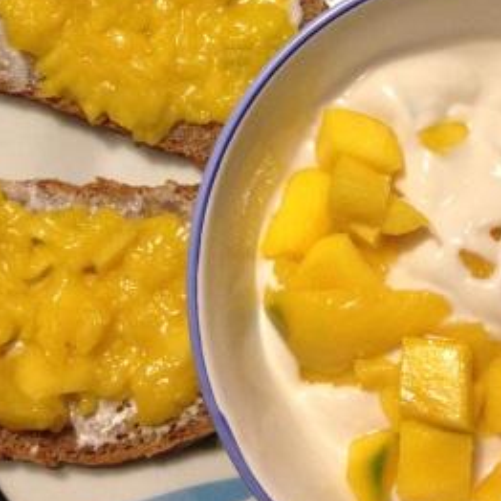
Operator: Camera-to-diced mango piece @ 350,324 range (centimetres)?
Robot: The depth is 45.8 cm.
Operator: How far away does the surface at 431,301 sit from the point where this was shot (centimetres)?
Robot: 46.0 cm or so.
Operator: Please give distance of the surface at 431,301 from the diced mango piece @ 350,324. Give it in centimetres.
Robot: Just about 2.0 cm.
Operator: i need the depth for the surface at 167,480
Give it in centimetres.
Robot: It's about 48.7 cm away.
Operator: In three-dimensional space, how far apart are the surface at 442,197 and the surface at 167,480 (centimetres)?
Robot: Approximately 10.2 cm.
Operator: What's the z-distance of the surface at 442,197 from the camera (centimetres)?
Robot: I'd estimate 46.7 cm.
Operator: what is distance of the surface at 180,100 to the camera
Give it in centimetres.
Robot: Maybe 50.4 cm.
